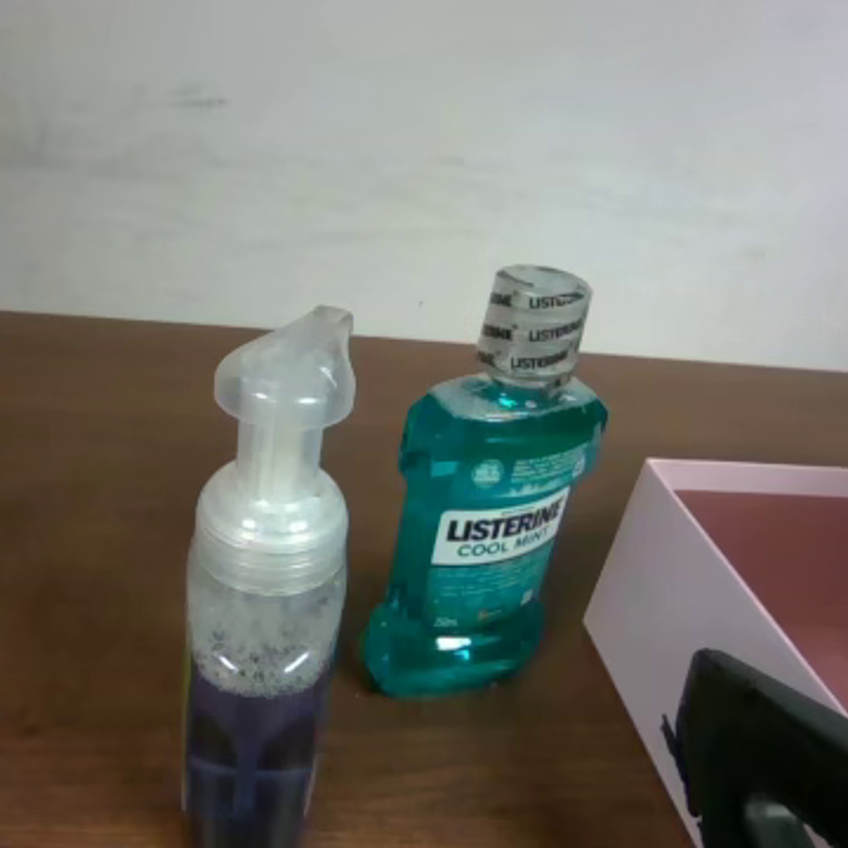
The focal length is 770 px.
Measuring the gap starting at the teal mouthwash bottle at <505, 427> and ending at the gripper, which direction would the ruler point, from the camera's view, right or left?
left
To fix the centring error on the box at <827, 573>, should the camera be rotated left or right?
right
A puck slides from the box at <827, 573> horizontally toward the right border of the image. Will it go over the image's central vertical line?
no
